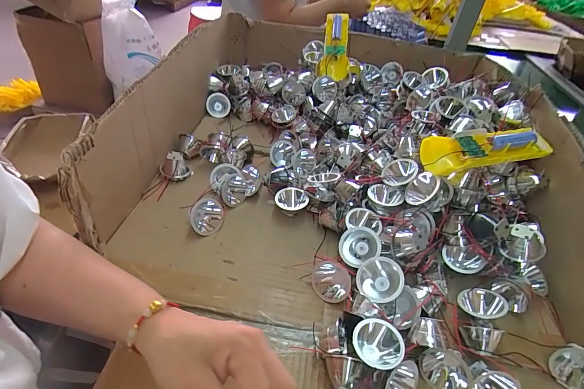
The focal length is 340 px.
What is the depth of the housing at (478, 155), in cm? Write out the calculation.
Opposite edges: (419, 158), (548, 143)
Real span ~ 15.4 cm
Apparent span = sqrt((548 - 419)**2 + (158 - 143)**2) = 130 px
Distance = focal length * real span / apparent span = 340 * 15.4 / 130 = 40.3 cm
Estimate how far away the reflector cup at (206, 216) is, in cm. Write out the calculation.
Opposite edges: (206, 197), (206, 236)
Real span ~ 5.0 cm
Apparent span = 236 - 197 = 39 px
Distance = focal length * real span / apparent span = 340 * 5.0 / 39 = 43.6 cm
